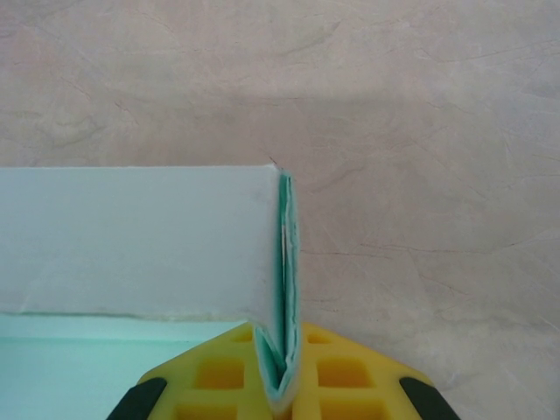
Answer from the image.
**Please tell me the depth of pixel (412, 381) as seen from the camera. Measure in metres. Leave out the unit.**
0.061

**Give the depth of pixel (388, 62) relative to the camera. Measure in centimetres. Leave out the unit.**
26.7

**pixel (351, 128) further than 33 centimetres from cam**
Nope.

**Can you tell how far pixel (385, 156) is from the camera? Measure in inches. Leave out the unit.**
9.5

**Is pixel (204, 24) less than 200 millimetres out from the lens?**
Nope.

